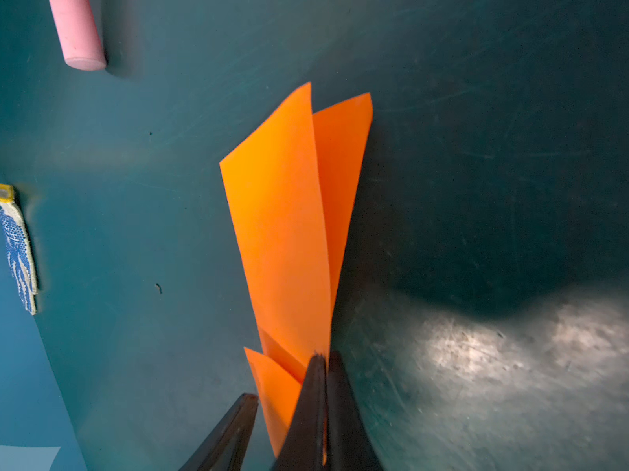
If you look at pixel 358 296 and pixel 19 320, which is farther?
pixel 19 320

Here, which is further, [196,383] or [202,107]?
[196,383]

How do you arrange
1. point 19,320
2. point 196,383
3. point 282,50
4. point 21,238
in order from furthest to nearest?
point 19,320 → point 21,238 → point 196,383 → point 282,50

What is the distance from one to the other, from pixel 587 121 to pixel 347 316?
11.7 centimetres

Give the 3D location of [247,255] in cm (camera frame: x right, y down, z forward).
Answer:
(-4.0, 1.1, 15.8)

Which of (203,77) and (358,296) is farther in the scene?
(203,77)

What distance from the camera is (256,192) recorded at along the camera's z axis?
0.445 feet

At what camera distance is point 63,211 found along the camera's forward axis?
325 mm

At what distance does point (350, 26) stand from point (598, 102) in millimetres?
90

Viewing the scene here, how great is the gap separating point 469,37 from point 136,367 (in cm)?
37.9

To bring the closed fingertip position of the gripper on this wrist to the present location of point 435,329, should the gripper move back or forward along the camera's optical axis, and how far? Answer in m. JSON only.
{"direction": "forward", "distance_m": 0.020}

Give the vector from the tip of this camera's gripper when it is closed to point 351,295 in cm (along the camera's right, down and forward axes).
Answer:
(1.8, -1.6, 3.9)

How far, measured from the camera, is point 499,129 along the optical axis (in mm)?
90

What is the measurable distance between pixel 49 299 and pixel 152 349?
12.35 inches

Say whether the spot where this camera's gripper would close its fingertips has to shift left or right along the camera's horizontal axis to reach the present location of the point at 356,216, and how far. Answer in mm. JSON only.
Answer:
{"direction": "right", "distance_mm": 19}

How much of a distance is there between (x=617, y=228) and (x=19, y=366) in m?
0.786

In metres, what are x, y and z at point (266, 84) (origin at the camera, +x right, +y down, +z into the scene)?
(-0.025, -0.075, 0.135)

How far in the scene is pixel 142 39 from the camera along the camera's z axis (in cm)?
18.0

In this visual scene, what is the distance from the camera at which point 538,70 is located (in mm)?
81

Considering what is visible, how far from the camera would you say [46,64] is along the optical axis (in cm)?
27.1

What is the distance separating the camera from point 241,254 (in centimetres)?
16.4

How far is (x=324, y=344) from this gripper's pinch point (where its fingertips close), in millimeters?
24

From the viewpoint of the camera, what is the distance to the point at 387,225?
11.8 centimetres

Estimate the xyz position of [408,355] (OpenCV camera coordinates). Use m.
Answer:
(0.044, 0.053, 0.127)

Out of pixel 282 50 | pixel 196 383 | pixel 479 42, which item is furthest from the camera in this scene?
pixel 196 383

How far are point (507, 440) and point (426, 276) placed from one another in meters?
0.069

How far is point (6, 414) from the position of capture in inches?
18.98
